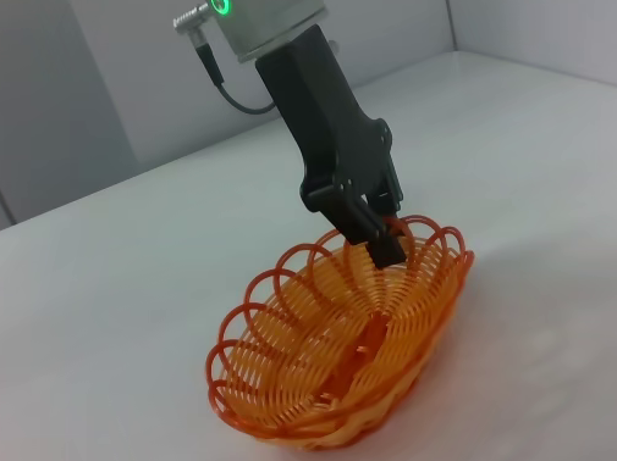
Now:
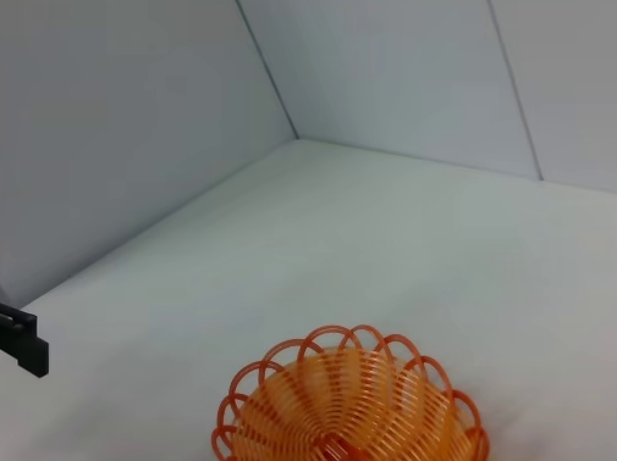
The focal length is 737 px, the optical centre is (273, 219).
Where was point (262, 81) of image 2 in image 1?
out of view
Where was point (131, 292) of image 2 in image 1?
[262, 169]
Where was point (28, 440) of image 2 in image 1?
[149, 283]
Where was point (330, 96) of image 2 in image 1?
[509, 3]
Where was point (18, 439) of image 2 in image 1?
[139, 281]
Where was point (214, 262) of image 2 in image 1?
hidden
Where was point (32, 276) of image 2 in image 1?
[164, 141]
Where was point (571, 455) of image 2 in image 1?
out of view
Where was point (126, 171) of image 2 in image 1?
hidden
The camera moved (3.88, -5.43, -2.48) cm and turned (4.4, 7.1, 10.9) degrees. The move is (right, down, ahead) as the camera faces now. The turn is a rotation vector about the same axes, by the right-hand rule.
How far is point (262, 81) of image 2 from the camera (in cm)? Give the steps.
Match in image 1: out of view, so can't triangulate
Depth by eye ≈ 88.6 cm
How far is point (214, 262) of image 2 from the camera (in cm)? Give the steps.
Match in image 1: hidden, so can't triangulate
Depth by eye ≈ 71.3 cm
